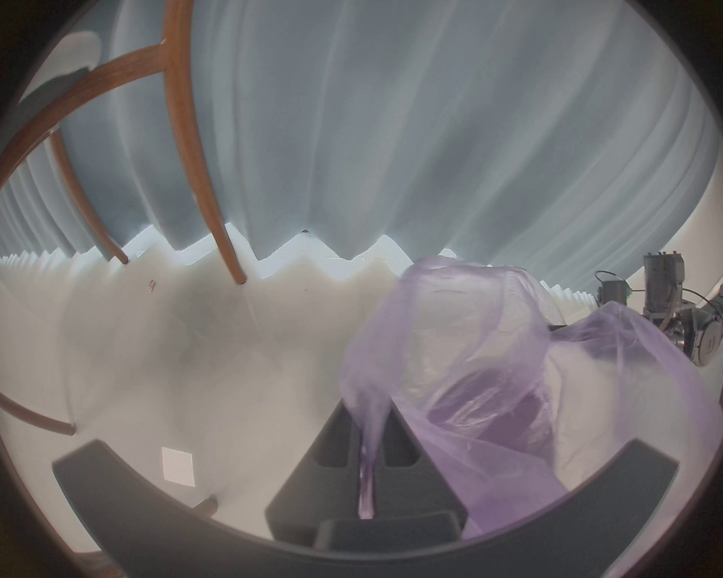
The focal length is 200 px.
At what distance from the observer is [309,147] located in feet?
0.893

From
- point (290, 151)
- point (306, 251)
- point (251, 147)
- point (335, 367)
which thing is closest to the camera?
point (251, 147)

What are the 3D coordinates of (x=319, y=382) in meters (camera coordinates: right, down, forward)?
(-0.074, 0.168, 0.329)

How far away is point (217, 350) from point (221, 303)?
95 mm

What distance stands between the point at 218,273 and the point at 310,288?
0.212 metres

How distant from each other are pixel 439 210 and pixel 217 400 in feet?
1.819

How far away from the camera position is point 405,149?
27.4 centimetres

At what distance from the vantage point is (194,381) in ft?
0.858

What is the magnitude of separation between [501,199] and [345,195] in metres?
0.390

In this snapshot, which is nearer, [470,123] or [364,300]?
[470,123]

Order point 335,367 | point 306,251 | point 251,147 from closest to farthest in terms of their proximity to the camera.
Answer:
1. point 251,147
2. point 335,367
3. point 306,251

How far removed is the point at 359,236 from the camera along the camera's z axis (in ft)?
1.224

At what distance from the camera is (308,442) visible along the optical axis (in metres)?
0.274

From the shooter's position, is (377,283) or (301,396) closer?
(301,396)

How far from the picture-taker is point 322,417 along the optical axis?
0.301 metres

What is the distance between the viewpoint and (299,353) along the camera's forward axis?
0.344 meters

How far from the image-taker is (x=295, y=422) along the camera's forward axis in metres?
0.284

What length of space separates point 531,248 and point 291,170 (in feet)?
2.430

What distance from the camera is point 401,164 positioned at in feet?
0.974

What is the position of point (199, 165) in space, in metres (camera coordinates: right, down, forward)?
(-0.182, -0.140, 0.156)

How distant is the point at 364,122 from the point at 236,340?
1.358ft

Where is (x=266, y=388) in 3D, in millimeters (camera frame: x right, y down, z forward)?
(-164, 172, 298)

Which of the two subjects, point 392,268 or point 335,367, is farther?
point 392,268
